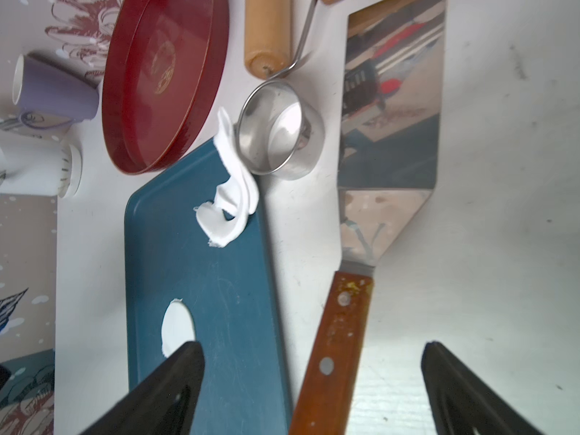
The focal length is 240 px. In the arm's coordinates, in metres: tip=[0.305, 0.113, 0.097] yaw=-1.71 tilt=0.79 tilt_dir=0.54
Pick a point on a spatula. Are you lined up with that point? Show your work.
Spatula: at (351, 287)
Going straight down, the gripper lands at: (346, 331)
Error right in the picture ≈ -0.002 m
Error up in the picture ≈ 0.018 m
Picture right, in the arm's axes = (cos(yaw), sin(yaw)) = (cos(-1.71), sin(-1.71)) = (-0.139, -0.990)
Picture up, in the arm's axes = (-sin(yaw), cos(yaw)) = (0.990, -0.139)
Move = error right × picture right + error up × picture up = -0.002 × (-0.139, -0.990) + 0.018 × (0.990, -0.139) = (0.018, -0.001) m
Goal = tip + move = (0.305, 0.113) + (0.018, -0.001) = (0.323, 0.112) m
Length of the move = √(0.018² + (-0.001)²) = 0.018 m
Lined up (within 0.02 m)? 0.018 < 0.02, so yes
